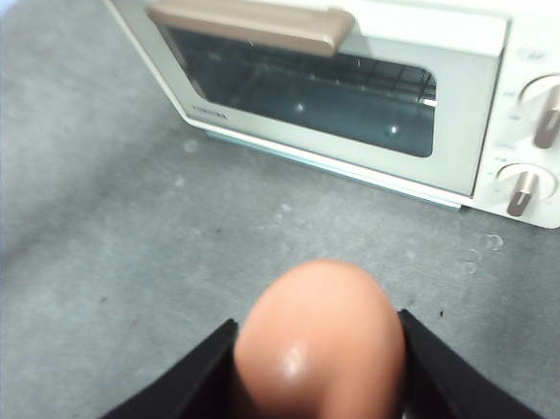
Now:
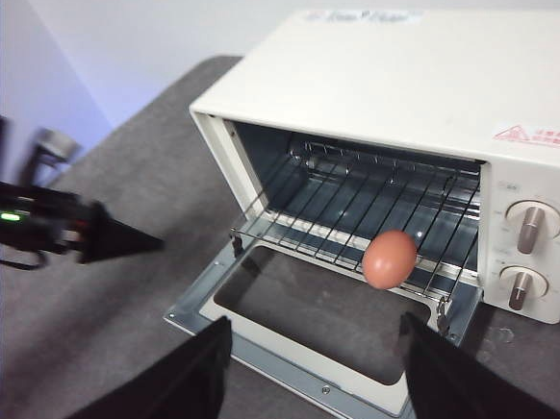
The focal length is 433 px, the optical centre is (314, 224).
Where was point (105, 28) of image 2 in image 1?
out of view
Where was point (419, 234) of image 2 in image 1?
[393, 129]
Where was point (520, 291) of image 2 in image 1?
[524, 195]
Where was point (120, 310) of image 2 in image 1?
[39, 237]
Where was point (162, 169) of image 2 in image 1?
[71, 58]
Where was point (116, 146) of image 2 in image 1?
[13, 32]
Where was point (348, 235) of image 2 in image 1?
[309, 134]
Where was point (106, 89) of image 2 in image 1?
out of view
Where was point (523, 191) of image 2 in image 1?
[551, 62]
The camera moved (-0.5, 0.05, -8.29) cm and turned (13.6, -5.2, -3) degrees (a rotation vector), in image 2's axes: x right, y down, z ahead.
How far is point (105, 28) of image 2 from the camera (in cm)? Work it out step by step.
Same point in image 1: out of view, so can't triangulate
Depth by eye ≈ 113.1 cm
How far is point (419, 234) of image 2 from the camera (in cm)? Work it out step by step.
Same point in image 1: (393, 129)
Lens distortion: small
Corrected for the turn = (393, 129) rotated by (-13.6, 5.2, 3) degrees = (435, 238)
Parallax in x = 435 − 419 = 16 px
Pixels from centre = 435 − 314 = 121 px
Depth = (focal length × move right − pixels from centre × move ahead) ÷ parallax = (433 × (-0.5) − 121 × (-8.29)) ÷ 16 = (-216.5 − (-1003.09)) ÷ 16 = 786.59 ÷ 16 = 49.2 cm
